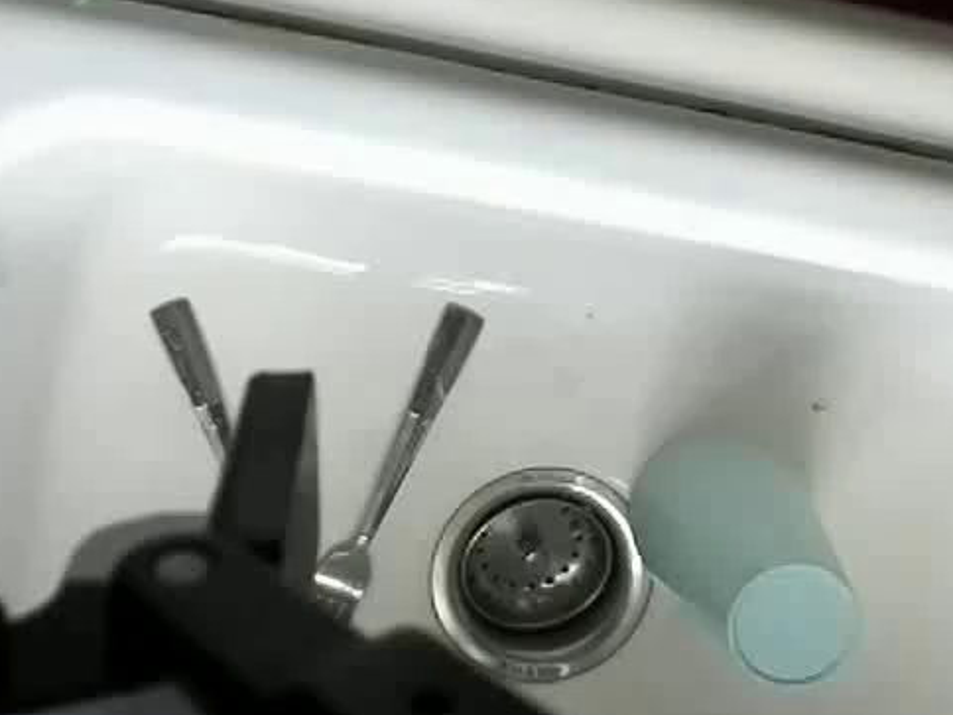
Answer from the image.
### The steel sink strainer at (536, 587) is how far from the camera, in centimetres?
Close to 76.6 cm.

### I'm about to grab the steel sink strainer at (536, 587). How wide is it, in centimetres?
11.1 cm, roughly.

